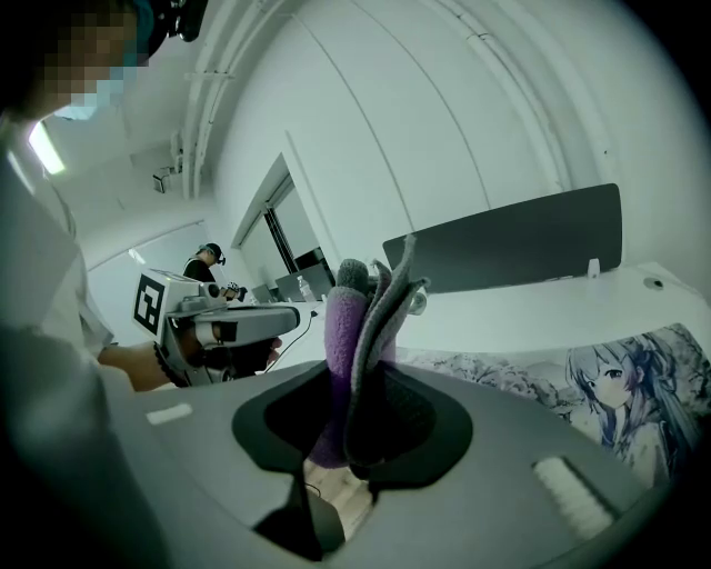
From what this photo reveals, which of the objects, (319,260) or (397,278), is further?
(319,260)

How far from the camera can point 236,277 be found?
2330 mm

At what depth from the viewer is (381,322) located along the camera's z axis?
0.312 feet

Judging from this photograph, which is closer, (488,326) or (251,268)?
(488,326)

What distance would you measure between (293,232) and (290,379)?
61.33 inches

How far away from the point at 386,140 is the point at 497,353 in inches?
30.91

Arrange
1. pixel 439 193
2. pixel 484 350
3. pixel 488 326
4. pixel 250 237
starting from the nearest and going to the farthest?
pixel 484 350, pixel 488 326, pixel 439 193, pixel 250 237

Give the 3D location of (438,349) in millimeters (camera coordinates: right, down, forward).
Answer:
(197, 172, 365)

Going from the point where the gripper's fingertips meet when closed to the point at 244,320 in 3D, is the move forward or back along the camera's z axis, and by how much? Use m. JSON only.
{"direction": "forward", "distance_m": 0.039}

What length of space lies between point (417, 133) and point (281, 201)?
129.3 centimetres

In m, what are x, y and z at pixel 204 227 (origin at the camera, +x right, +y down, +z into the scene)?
(-2.400, -0.810, 2.063)

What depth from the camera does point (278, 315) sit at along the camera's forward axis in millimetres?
158

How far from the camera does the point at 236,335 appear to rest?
0.14m

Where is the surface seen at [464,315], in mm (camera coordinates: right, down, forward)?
(314, 106, 432)

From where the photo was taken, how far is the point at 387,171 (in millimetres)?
617

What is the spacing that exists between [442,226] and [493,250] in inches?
6.81

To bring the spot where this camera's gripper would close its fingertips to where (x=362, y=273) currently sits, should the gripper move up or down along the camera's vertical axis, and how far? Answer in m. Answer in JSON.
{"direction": "up", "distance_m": 0.056}

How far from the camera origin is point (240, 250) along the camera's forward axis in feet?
7.92

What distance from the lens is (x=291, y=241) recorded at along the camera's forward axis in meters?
1.52

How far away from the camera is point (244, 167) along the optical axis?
3.964ft

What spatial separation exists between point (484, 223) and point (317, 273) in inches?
33.76

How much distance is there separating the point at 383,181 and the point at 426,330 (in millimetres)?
596

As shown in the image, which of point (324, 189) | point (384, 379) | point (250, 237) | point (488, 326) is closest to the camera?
point (384, 379)

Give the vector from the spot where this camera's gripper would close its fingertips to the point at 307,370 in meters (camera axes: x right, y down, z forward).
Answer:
(-0.020, -0.003, -0.025)

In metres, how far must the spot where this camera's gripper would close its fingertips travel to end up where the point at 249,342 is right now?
0.11

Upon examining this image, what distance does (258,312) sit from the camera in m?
0.15

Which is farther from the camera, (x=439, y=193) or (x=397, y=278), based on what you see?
(x=439, y=193)
